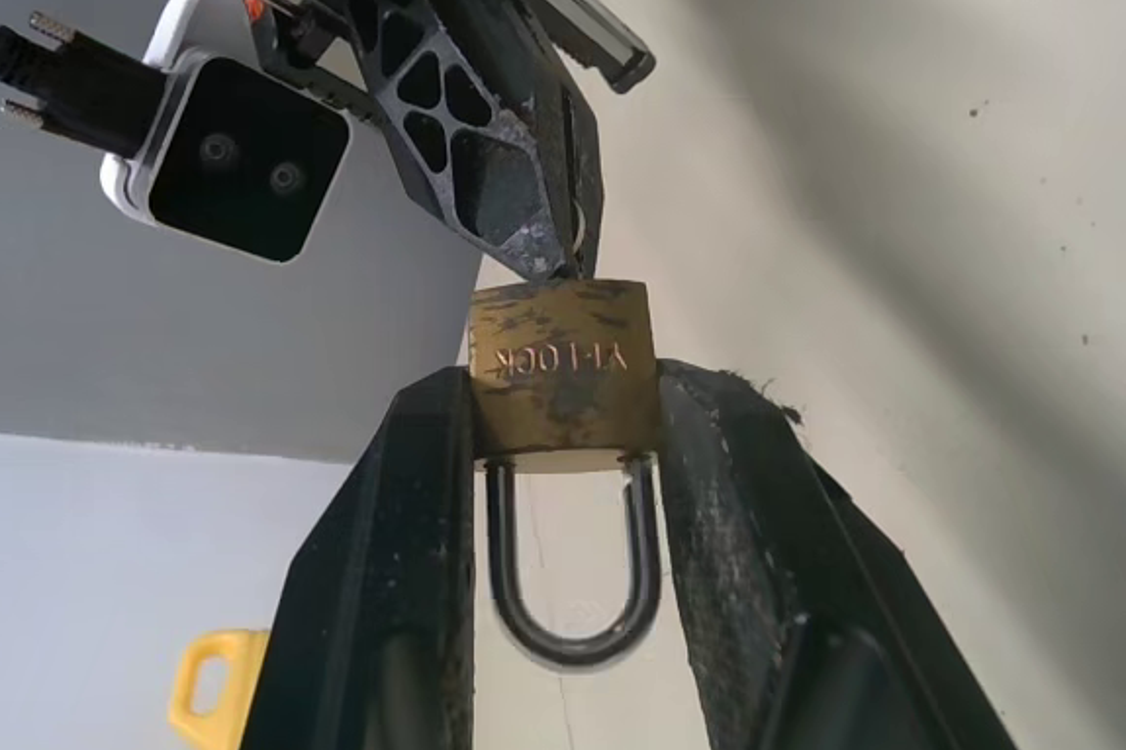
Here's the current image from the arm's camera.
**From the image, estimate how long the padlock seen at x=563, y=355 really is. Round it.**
5 centimetres

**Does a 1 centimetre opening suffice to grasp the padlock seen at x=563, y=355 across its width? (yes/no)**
no

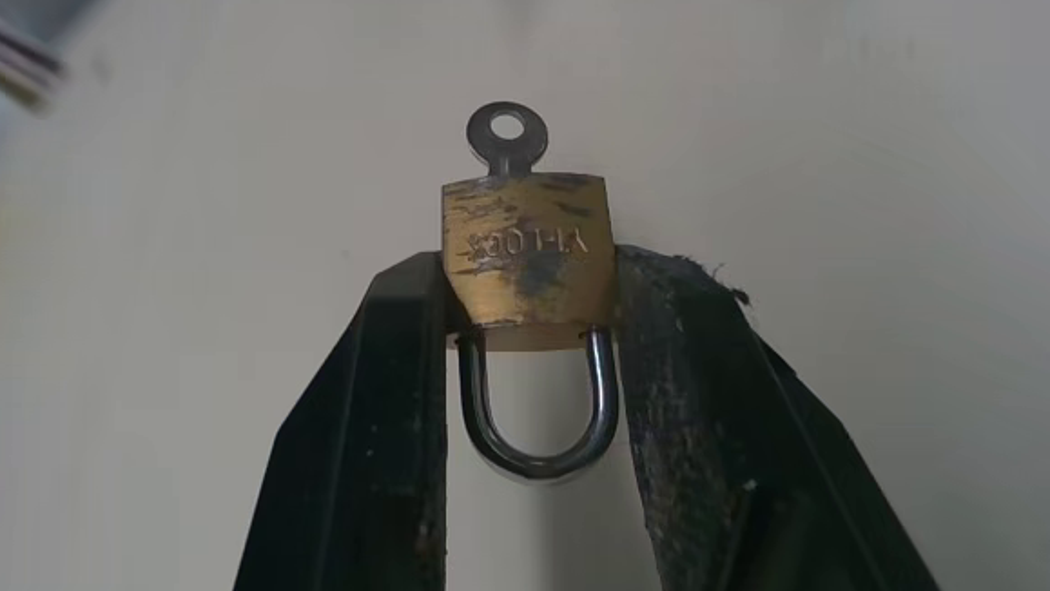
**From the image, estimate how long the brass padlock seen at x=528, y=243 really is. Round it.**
6 centimetres

